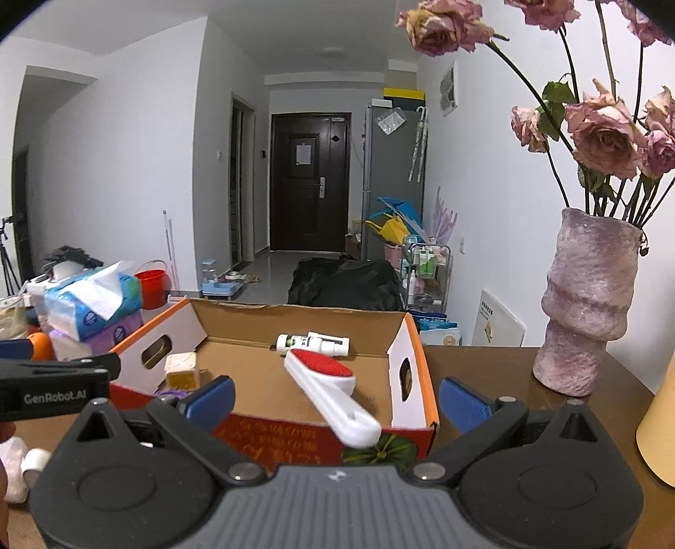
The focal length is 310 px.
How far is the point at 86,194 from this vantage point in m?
2.290

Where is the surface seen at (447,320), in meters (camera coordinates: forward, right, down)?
(1.847, 0.663, 0.098)

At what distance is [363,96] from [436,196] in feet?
8.809

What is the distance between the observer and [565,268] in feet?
1.050

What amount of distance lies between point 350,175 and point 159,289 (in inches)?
120.90

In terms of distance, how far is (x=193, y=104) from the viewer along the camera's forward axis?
2.057 metres

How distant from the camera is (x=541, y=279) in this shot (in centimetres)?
84.3

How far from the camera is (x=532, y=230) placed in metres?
0.897

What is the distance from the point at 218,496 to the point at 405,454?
0.202 m

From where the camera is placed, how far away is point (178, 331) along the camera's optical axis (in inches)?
15.75

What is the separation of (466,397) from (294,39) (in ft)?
12.627

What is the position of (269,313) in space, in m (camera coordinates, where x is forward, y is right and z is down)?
(0.439, -0.098, 0.013)

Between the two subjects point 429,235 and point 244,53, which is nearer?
point 429,235

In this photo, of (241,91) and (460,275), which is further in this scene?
(241,91)

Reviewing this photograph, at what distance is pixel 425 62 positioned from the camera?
2.313 m

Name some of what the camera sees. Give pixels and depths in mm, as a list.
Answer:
- white spray bottle (312,341): 425 mm
- open cardboard box (416,346): 328 mm

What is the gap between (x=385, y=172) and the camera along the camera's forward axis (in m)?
2.662

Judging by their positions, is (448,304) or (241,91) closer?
(448,304)
